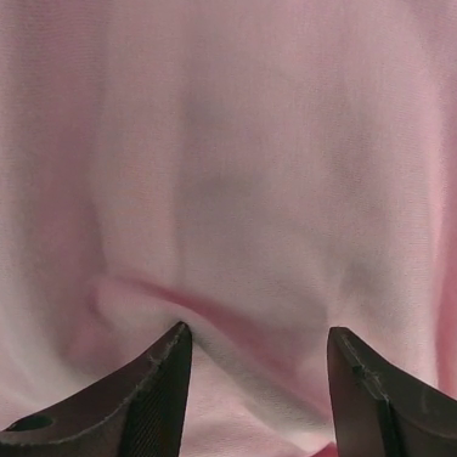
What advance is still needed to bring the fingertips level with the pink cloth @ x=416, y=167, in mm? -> 32 mm
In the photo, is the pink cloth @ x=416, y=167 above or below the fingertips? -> above
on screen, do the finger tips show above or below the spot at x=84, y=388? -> above
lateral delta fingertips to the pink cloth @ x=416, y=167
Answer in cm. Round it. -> 5 cm to the right
